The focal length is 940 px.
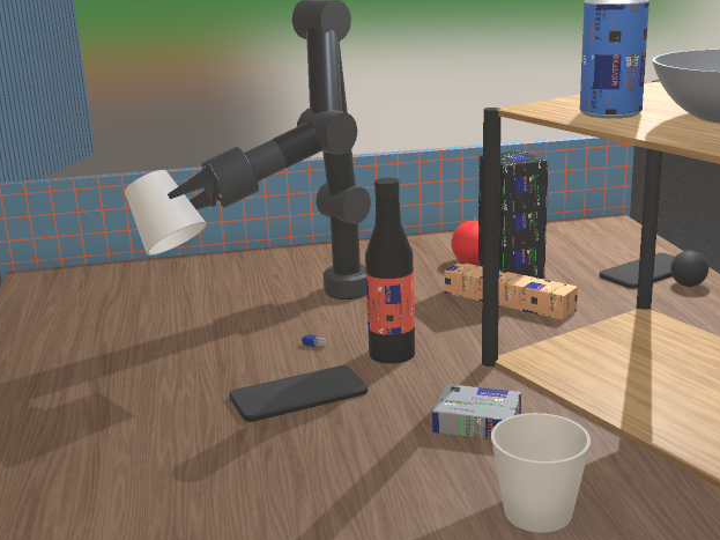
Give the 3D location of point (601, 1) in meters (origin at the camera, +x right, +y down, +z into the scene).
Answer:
(0.247, -0.274, 0.958)

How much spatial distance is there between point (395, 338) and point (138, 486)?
377 mm

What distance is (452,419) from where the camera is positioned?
1.011 meters

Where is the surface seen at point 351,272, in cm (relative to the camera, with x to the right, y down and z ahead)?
(-1.2, 0.4, 140.0)

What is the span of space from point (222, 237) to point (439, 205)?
0.389 metres

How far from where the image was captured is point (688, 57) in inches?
40.66

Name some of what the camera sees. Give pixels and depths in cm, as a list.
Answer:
- phone (297, 393): 110.6 cm
- cup (162, 213): 113.7 cm
- bottle (390, 280): 115.1 cm

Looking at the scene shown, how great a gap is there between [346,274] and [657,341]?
45.6 centimetres

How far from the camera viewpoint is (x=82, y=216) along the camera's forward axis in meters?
1.573

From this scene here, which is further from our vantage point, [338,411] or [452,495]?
[338,411]

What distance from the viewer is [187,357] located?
4.040 ft

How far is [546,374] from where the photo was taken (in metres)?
1.132

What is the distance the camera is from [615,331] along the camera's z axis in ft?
4.069

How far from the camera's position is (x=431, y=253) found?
5.188 ft

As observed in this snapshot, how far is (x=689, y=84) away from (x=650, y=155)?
0.320m

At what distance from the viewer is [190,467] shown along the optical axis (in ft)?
3.209
